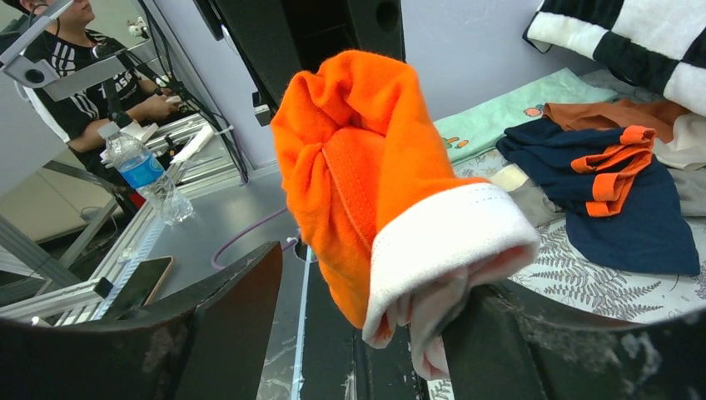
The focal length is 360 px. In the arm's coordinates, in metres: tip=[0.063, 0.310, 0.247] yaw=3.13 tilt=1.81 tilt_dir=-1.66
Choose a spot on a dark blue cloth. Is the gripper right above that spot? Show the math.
Dark blue cloth: pixel (638, 241)
Spot straight below the gripper: (354, 248)
Error right in the picture ≈ 0.220 m
Error up in the picture ≈ 0.156 m
Picture right, in the arm's axes = (cos(yaw), sin(yaw)) = (cos(3.13), sin(3.13)) = (-1.000, 0.012)
Picture up, in the arm's axes = (-sin(yaw), cos(yaw)) = (-0.012, -1.000)
Move = error right × picture right + error up × picture up = 0.220 × (-1.000, 0.012) + 0.156 × (-0.012, -1.000) = (-0.222, -0.153) m
Goal = tip + move = (0.063, 0.310) + (-0.222, -0.153) = (-0.159, 0.157) m
Length of the move = √((-0.222)² + (-0.153)²) = 0.270 m
Lined up (within 0.02 m)? 0.270 ≥ 0.02, so no
